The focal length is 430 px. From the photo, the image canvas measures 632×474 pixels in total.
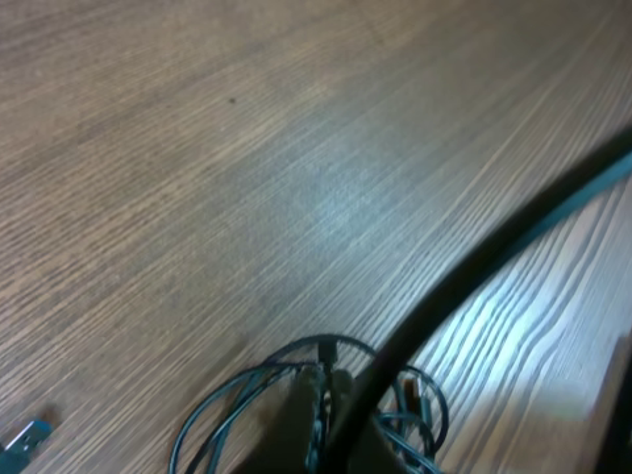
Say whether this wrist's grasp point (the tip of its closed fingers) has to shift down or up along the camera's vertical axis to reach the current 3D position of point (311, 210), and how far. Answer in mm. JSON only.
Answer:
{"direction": "up", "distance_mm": 51}

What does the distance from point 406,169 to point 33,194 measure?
228 millimetres

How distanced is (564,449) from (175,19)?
0.40 m

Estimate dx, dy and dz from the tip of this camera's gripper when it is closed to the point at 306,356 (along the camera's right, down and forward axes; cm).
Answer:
(-0.8, 3.4, 14.7)

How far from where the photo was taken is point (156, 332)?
0.696 feet

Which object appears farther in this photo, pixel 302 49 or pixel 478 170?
pixel 478 170

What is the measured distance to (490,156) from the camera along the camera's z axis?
356mm

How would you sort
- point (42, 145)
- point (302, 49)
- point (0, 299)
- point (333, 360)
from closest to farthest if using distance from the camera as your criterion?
point (0, 299), point (42, 145), point (333, 360), point (302, 49)

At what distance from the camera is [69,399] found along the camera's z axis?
0.19m

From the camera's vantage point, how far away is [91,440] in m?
0.19

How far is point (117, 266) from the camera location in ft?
0.70

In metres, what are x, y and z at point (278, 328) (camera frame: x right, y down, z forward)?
(-0.021, 0.051, 0.240)

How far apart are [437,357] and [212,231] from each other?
168 mm

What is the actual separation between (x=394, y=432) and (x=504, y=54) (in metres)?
0.36

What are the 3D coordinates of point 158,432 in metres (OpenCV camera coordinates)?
(-0.074, 0.092, 0.202)

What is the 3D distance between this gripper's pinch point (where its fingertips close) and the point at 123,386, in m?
0.14

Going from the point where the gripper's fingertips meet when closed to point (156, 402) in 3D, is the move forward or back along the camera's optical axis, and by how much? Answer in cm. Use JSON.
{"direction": "forward", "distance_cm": 11.0}

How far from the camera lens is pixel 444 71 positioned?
14.05 inches

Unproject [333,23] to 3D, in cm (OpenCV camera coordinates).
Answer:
(1.3, -15.8, 31.4)

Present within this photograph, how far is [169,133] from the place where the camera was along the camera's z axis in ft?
0.79

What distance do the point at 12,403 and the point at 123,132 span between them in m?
0.14

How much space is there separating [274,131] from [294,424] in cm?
22.6

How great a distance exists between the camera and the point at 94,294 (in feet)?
0.67

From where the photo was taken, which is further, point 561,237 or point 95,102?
point 561,237

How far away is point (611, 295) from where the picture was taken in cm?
38.6

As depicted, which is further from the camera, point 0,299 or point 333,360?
point 333,360

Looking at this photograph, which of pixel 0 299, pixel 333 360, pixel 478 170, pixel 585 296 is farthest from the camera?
pixel 585 296
